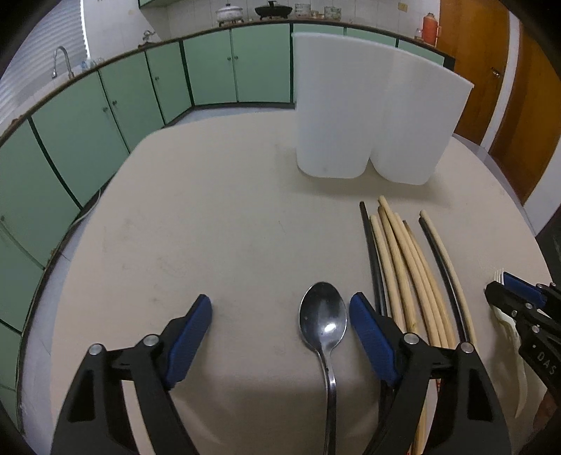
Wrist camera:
Input: Depth estimate for the surface at (339, 169), please. Use inches. Tell me briefly.
Output: 6.9 inches.
Input: Next: the surface at (116, 135) or the surface at (186, 407), which is closer to the camera? Answer in a sentence.
Output: That would be the surface at (186, 407).
Input: If I'm looking through this camera, how far away is the surface at (210, 130) in inches? Tell me briefly.
Output: Approximately 10.0 inches.
Input: Please tell me the depth of the metal spoon @ (324, 320) as seen from the camera. Use inches. Tell me briefly.
Output: 4.3 inches, roughly.
Input: Can you tell how far the white two-compartment holder @ (371, 115) is from the camera in inches? Answer in a sentence.
Output: Its depth is about 5.1 inches.
Input: Please report the distance between the lens and the surface at (167, 358). Use inches. Tell me briefly.
Output: Depth: 2.5 inches.
